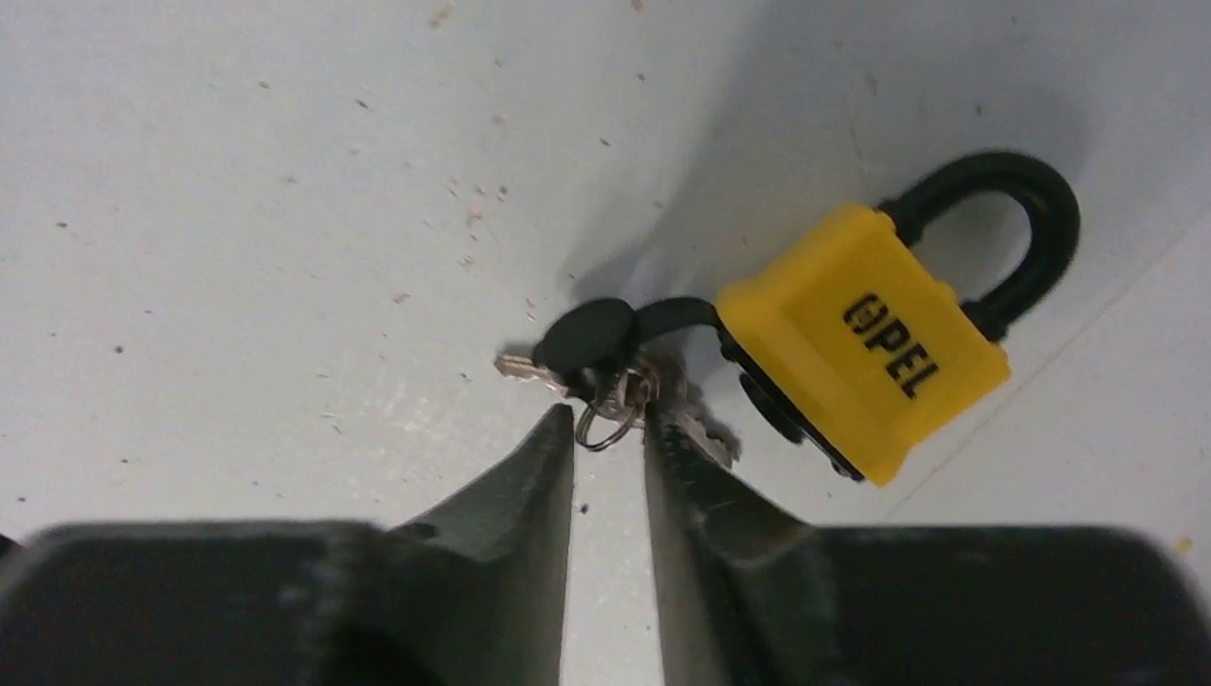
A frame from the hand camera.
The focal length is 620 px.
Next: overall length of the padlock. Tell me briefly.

Around 6.9 cm, longest side.

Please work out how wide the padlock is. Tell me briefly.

It's about 4.3 cm across.

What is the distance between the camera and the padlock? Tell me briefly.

That's 11.2 cm.

